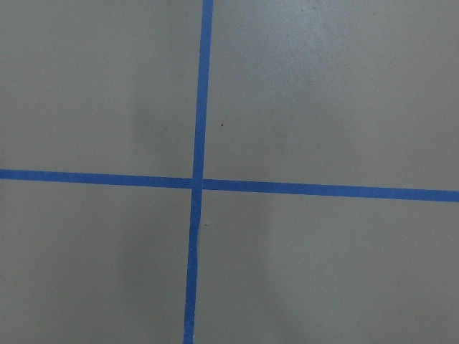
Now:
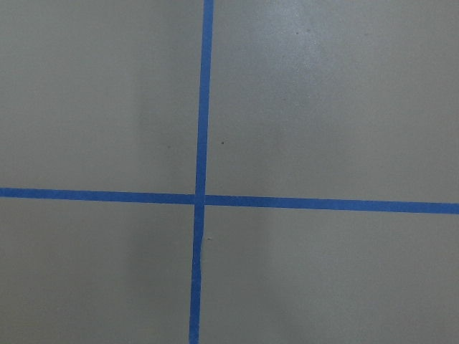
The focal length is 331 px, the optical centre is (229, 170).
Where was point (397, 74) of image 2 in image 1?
[405, 56]
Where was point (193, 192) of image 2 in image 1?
[190, 176]
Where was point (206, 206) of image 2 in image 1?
[203, 191]
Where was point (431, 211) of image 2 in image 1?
[437, 199]
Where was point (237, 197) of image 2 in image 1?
[236, 182]
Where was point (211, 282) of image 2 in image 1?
[208, 270]
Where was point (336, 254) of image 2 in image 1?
[337, 242]
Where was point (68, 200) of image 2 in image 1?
[59, 182]
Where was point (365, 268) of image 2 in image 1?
[367, 257]
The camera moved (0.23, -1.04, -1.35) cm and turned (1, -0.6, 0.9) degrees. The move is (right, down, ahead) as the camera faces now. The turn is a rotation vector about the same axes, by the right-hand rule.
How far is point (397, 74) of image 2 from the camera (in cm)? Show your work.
Same point in image 1: (405, 56)
Lens distortion: small
Without the rotation = (405, 56) rotated by (-1, 0.6, -0.9) degrees = (407, 59)
Parallax in y = 59 - 74 = -15 px
Pixels from centre = 59 - 170 = -111 px
Depth = (focal length · move down - pixels from centre · move ahead) / parallax = (331 · (-1.04) - (-111) · (-1.35)) / (-15) = (-344.24 - 149.85) / (-15) = -494.09 / (-15) = 32.9 cm
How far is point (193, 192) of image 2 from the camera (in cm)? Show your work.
Same point in image 1: (190, 176)
Lens distortion: small
Without the rotation = (190, 176) rotated by (-1, 0.6, -0.9) degrees = (194, 182)
Parallax in y = 182 - 192 = -10 px
Pixels from centre = 182 - 170 = 12 px
Depth = (focal length · move down - pixels from centre · move ahead) / parallax = (331 · (-1.04) - 12 · (-1.35)) / (-10) = (-344.24 - (-16.2)) / (-10) = -328.04 / (-10) = 32.8 cm
